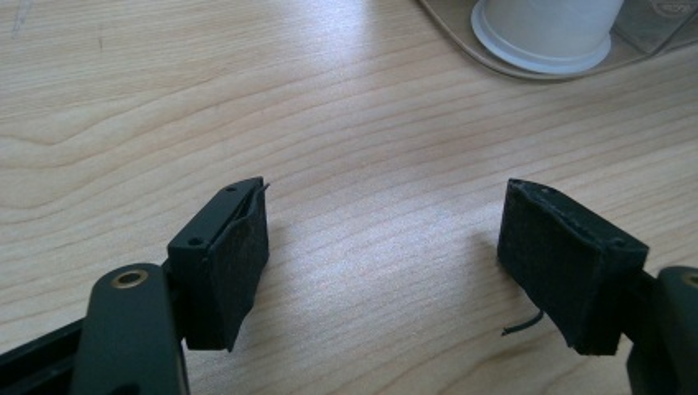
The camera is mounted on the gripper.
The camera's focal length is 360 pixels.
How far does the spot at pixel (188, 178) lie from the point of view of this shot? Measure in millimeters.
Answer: 117 mm
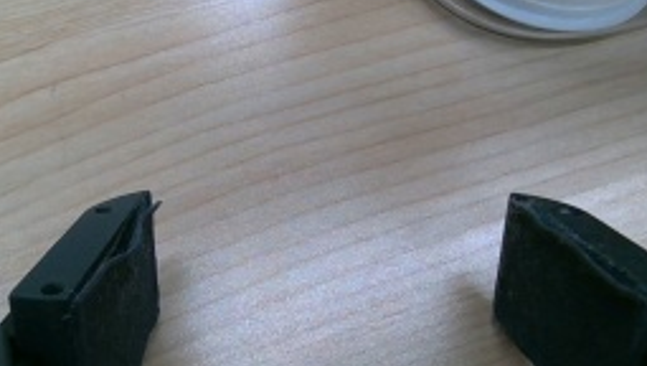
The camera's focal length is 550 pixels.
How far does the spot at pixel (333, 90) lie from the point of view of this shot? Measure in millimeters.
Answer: 133 mm
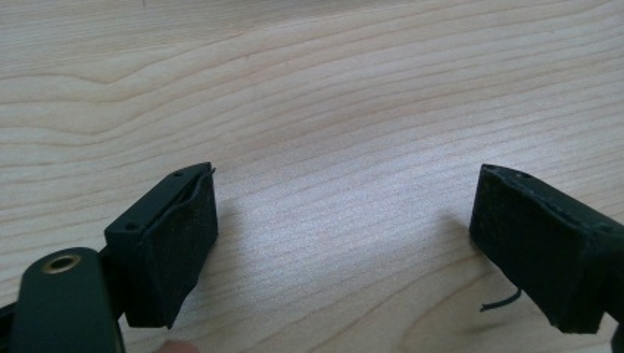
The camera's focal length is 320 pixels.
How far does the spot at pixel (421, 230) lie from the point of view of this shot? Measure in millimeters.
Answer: 101 mm
